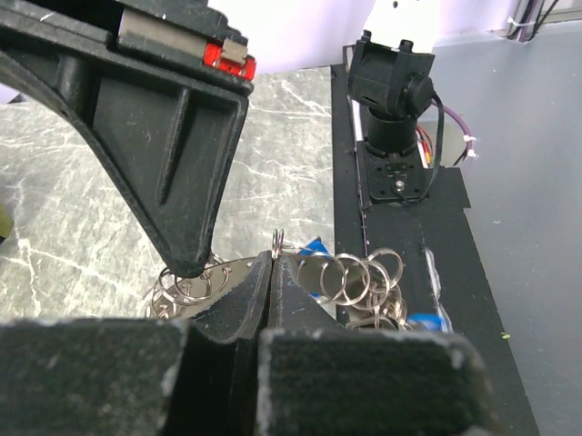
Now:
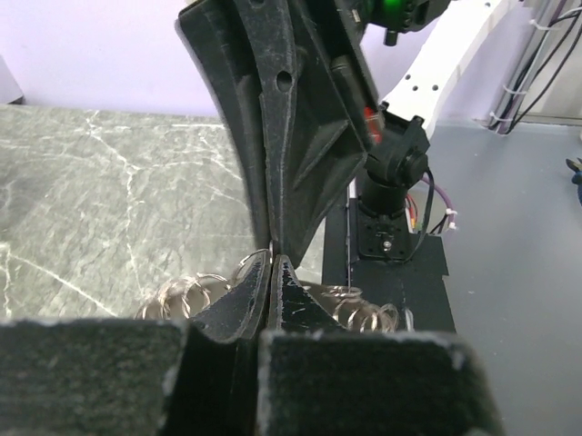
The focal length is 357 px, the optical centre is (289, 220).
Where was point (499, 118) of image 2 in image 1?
[519, 23]
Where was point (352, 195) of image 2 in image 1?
[359, 138]
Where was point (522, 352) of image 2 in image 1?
[558, 278]
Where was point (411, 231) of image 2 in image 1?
[426, 166]
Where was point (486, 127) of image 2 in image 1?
[504, 37]
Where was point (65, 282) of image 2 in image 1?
[83, 268]
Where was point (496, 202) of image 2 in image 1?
[521, 119]
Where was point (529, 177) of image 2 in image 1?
[559, 85]
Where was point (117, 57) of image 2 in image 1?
hidden
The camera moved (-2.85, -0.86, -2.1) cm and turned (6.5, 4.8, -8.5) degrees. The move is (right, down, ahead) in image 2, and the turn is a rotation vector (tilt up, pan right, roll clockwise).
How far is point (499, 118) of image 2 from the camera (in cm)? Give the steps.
In image 1: (519, 23)
Lens distortion: small
Without the rotation = (519, 23) rotated by (-6.5, -4.8, 8.5) degrees = (490, 111)
Shift in x = 490 - 499 = -9 px, too small to triangulate
Depth by eye ≈ 67.6 cm
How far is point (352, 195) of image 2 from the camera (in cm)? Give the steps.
In image 1: (359, 138)
Lens distortion: small
Without the rotation = (359, 138) rotated by (-6.5, -4.8, 8.5) degrees = (335, 189)
Shift in x = 335 - 352 = -17 px
Pixels from centre = 335 - 289 = 46 px
Depth = (focal length × move right - pixels from centre × move ahead) / shift = (357 × (-2.85) - 46 × (-2.1)) / (-17) = (-1017.45 - (-96.6)) / (-17) = -920.85 / (-17) = 54.2 cm
